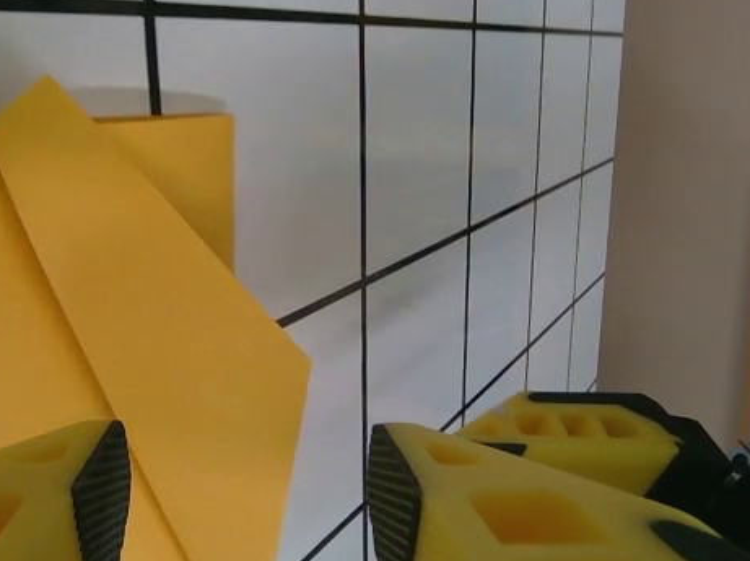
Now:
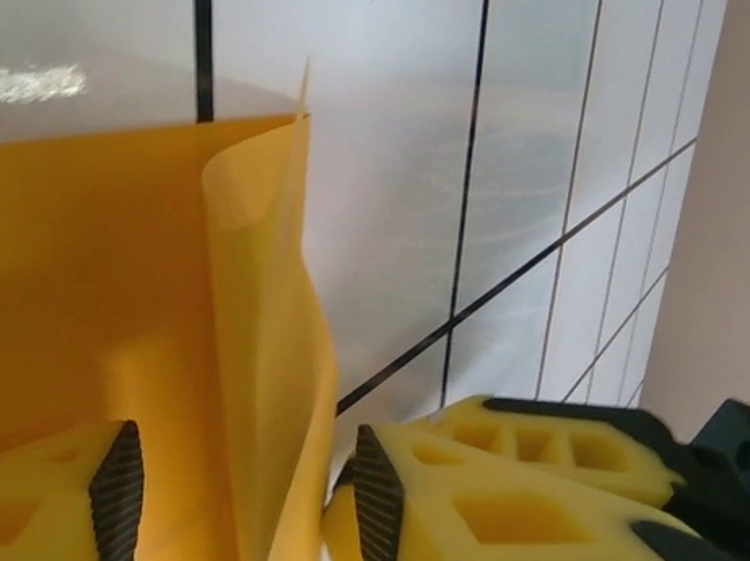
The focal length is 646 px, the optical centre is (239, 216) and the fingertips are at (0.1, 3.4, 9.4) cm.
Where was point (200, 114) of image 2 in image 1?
[152, 111]
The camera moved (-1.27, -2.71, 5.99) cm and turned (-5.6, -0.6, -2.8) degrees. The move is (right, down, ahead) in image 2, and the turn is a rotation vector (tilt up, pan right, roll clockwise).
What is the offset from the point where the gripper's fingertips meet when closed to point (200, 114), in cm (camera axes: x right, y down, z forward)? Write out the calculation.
In image 1: (152, 111)
Lens distortion: small
Without the rotation = (152, 111) rotated by (5.6, 0.6, 2.8) degrees = (164, 41)
Shift in y = 41 - 114 = -73 px
Pixels from centre = 41 - 216 = -175 px
Depth = (focal length · move down - pixels from centre · move ahead) / shift = (646 · (-2.71) - (-175) · 5.99) / (-73) = (-1750.66 - (-1048.25)) / (-73) = -702.41 / (-73) = 9.6 cm
Right of the camera = (x - centre x) · depth / focal length = (200 - 239) · 9.6 / 646 = -0.6 cm
Down from the camera = (y - centre y) · depth / focal length = (114 - 216) · 9.6 / 646 = -1.5 cm
From the fingertips = (right, down, depth) - fingertips = (-0.6, -1.5, 9.6) - (0.1, 3.4, 9.4) = (-0.7, -4.9, 0.2) cm
Would closing now pinch that exact spot? no
